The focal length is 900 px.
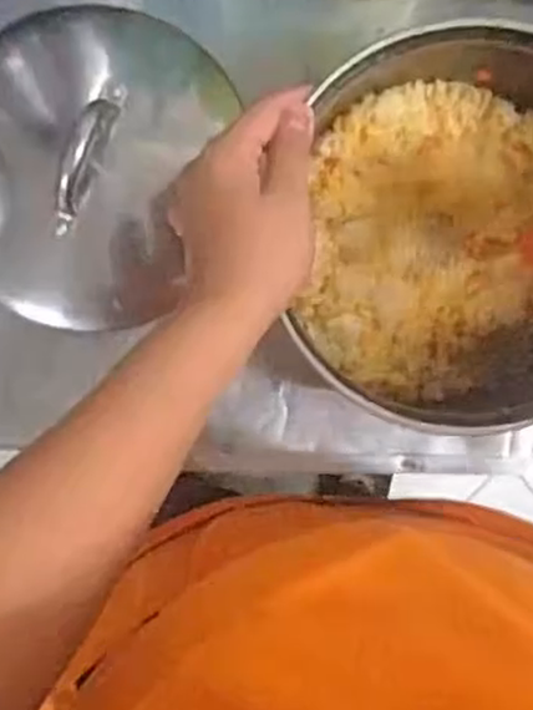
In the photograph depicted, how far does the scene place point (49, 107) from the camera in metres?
0.668

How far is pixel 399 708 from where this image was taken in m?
0.286

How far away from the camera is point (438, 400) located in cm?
62.3

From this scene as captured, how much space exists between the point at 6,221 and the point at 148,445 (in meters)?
0.296

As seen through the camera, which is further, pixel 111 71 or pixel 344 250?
pixel 111 71

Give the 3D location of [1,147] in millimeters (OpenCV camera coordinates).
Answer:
(-195, -152, 657)

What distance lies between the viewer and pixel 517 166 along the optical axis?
60.7 centimetres

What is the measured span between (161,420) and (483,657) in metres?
0.197

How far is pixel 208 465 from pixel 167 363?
20.4 centimetres

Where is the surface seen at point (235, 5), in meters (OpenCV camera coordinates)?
(-0.022, -0.252, 0.648)

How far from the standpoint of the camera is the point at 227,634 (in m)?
0.337

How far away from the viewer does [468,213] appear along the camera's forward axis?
2.012 ft

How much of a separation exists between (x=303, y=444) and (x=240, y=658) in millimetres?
320

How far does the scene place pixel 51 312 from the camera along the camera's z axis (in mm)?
694

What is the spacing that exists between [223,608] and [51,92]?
45.3 centimetres

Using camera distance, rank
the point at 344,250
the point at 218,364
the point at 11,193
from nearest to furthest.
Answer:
the point at 218,364 < the point at 344,250 < the point at 11,193

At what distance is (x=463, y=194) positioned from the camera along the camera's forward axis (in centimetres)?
61.3

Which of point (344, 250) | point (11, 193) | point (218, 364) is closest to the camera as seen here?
point (218, 364)

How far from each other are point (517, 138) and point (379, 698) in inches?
16.34

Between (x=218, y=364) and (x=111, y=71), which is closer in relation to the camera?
(x=218, y=364)

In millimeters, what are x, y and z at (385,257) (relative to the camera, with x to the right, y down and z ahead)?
(80, -65, 606)

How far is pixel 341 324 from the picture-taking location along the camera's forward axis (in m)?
0.581
